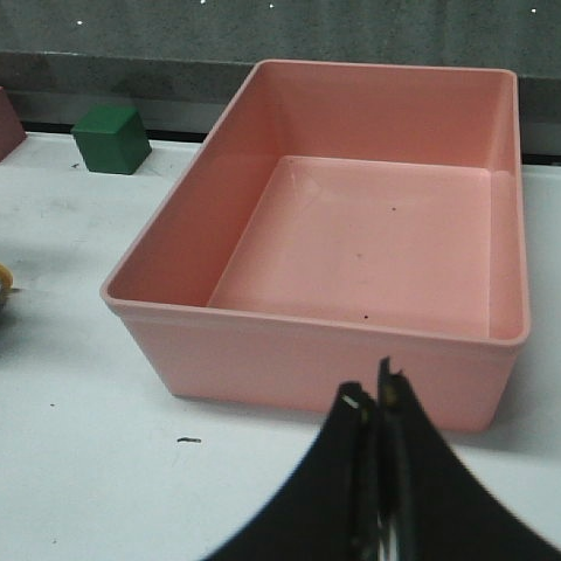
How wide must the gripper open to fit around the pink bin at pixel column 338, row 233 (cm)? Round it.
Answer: 24 centimetres
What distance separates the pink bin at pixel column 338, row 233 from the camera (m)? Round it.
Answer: 0.51 metres
